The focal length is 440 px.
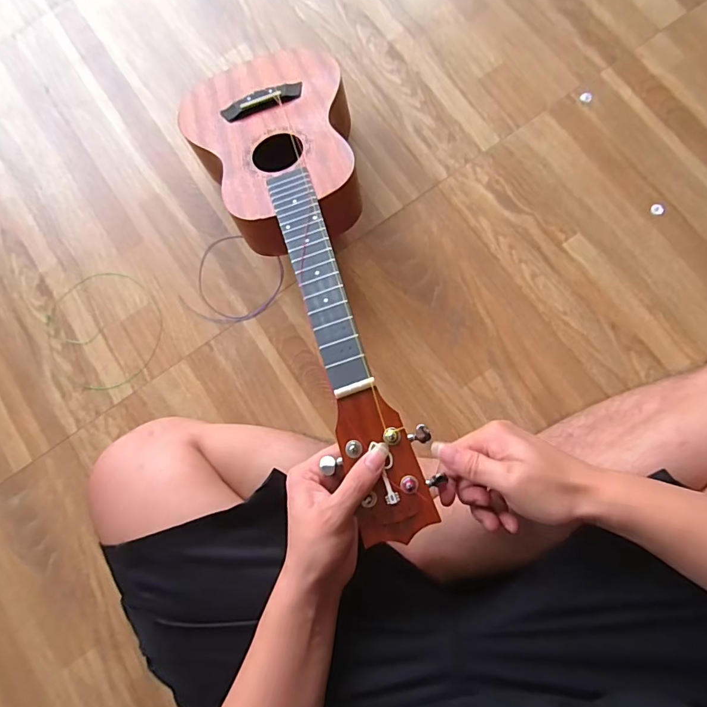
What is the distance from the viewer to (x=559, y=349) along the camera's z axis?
0.555 meters

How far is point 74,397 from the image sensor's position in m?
0.590

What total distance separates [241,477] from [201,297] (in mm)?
279

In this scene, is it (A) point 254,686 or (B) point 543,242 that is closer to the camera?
(A) point 254,686

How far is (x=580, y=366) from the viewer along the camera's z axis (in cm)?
55.0

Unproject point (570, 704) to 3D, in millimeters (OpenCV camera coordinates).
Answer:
(150, 243, 307)

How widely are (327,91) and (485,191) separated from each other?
239mm

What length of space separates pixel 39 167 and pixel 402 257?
1.788 feet

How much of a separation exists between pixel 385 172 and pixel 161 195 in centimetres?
31.8

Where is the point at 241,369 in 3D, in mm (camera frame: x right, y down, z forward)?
(-147, 21, 581)

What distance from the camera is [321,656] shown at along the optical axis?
13.55 inches

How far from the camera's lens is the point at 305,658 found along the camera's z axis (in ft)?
1.098

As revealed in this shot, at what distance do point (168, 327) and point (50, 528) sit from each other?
0.972 feet

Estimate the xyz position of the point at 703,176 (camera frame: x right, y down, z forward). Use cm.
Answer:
(45.4, -23.1, 57.5)

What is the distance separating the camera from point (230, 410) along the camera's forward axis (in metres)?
0.574

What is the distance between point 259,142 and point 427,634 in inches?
20.70

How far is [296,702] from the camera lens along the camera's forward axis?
32.6 centimetres

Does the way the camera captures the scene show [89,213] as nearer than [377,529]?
No

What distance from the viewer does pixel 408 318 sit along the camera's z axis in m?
0.574

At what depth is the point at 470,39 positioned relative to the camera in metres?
0.630

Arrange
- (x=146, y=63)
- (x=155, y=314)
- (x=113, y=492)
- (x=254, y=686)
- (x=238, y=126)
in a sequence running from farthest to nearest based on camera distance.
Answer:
(x=146, y=63)
(x=155, y=314)
(x=238, y=126)
(x=113, y=492)
(x=254, y=686)

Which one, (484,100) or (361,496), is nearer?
(361,496)

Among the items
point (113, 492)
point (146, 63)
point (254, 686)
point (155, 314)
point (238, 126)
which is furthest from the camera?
point (146, 63)
